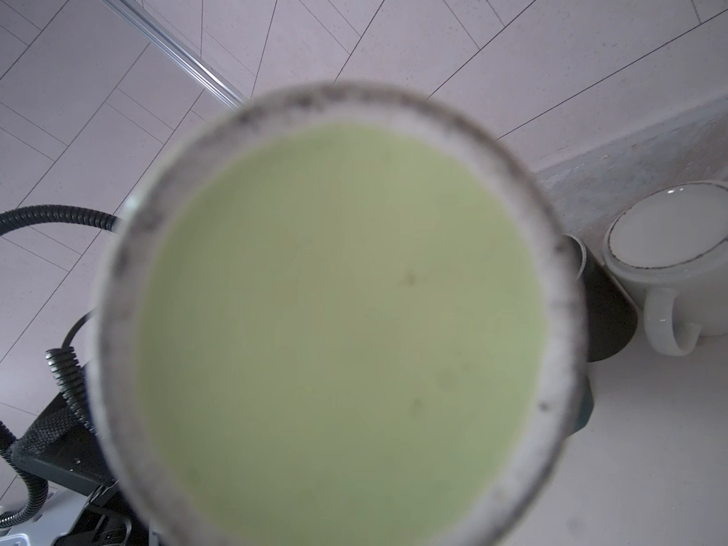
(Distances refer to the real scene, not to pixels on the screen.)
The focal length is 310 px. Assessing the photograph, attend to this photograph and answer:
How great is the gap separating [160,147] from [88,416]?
67.5 centimetres

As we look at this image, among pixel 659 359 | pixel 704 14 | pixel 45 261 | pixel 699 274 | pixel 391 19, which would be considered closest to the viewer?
pixel 699 274

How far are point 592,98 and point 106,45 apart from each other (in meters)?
0.877

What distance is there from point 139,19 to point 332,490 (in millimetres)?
914

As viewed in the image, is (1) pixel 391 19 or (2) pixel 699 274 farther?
(1) pixel 391 19

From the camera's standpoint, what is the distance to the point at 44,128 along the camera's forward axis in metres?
0.584

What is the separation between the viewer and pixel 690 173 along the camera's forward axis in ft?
1.075

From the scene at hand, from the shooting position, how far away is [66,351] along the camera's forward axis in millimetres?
165

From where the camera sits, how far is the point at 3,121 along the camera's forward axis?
1.831ft

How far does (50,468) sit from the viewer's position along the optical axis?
0.534 feet

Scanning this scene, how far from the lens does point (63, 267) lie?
22.60 inches

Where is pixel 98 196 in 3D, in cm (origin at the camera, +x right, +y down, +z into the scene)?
(-54.3, -14.6, 61.4)

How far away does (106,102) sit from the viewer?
632 millimetres

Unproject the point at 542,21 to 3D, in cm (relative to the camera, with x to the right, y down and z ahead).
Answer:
(20.6, -27.2, 38.2)

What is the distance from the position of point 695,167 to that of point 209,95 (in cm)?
84.6

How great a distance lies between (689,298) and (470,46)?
38.1cm

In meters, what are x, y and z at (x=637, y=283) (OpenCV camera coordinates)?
(0.200, 0.008, 0.230)

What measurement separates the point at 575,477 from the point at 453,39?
49.6 cm

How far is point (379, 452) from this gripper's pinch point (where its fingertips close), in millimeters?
10

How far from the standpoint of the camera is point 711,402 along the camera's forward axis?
22.1cm

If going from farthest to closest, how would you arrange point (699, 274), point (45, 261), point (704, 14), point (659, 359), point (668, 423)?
point (45, 261)
point (704, 14)
point (659, 359)
point (668, 423)
point (699, 274)

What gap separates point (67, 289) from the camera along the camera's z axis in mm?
575

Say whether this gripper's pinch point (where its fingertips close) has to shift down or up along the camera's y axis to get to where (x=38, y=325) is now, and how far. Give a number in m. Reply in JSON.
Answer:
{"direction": "down", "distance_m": 0.034}

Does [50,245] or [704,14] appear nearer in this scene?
[704,14]

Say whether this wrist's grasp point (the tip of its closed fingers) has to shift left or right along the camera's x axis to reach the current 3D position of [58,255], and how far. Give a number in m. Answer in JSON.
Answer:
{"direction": "left", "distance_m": 0.586}

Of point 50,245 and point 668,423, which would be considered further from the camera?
point 50,245

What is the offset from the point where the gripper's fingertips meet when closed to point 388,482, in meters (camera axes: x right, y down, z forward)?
(0.012, 0.004, 0.001)
